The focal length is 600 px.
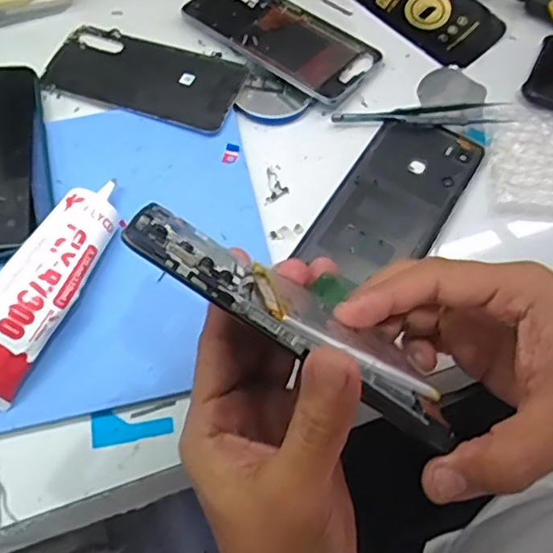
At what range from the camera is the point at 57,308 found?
1.155 ft

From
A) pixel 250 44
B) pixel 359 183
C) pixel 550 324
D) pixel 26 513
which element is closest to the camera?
pixel 550 324

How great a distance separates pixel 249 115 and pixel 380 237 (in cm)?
13.8

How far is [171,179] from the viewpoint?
1.383 feet

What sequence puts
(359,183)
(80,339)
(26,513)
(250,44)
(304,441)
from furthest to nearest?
(250,44)
(359,183)
(80,339)
(26,513)
(304,441)

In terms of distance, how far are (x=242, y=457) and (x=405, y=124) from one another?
0.291 meters

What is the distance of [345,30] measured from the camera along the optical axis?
48.2 cm

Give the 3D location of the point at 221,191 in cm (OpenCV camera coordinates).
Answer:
(-3.9, -6.2, 42.3)

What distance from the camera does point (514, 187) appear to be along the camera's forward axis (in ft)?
1.384

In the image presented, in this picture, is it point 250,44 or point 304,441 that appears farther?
point 250,44

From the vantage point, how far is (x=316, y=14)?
0.495m

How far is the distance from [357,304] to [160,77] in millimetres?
288

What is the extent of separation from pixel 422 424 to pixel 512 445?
0.036m

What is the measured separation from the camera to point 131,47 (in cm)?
47.9

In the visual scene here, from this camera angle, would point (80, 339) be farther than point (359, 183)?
No

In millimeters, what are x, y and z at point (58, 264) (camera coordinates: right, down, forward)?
(-131, -8, 356)

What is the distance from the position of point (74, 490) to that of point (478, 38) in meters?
0.450

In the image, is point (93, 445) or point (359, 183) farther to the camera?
point (359, 183)

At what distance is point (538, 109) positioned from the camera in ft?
1.484

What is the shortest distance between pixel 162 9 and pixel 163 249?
36.1cm

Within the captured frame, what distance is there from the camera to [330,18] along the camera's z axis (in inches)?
19.47

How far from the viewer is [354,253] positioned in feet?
1.331

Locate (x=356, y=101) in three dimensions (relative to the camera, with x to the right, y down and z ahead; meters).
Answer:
(0.064, -0.140, 0.466)
